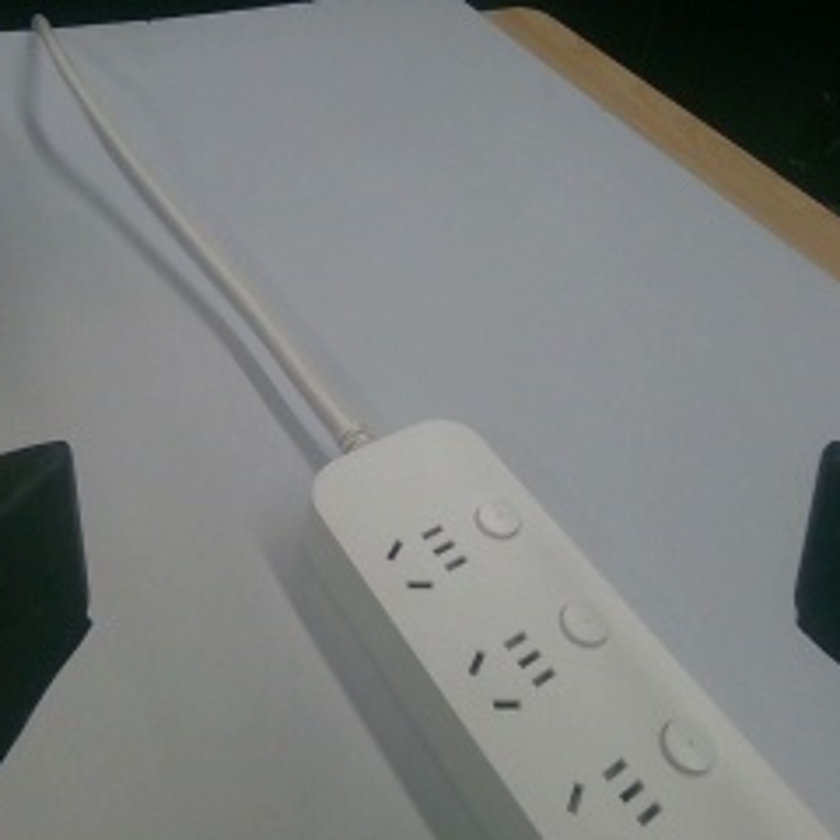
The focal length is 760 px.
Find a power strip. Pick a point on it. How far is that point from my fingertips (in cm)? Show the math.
Where the fingertips would meet: pixel (416, 464), depth ~ 11.2 cm
Power strip: pixel (586, 743), depth ~ 20.3 cm
Ahead = object depth - fingertip depth = 20.3 - 11.2 = 9.1 cm
Right of the fingertips ~ 5.3 cm
Down from the fingertips ~ 8.0 cm
Straight-line distance = sqrt(ahead**2 + right**2 + down**2) = sqrt(9.1**2 + 5.3**2 + 8.0**2) = 13.2 cm
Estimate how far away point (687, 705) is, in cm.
21.4
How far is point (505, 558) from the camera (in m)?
0.237
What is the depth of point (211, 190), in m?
0.395
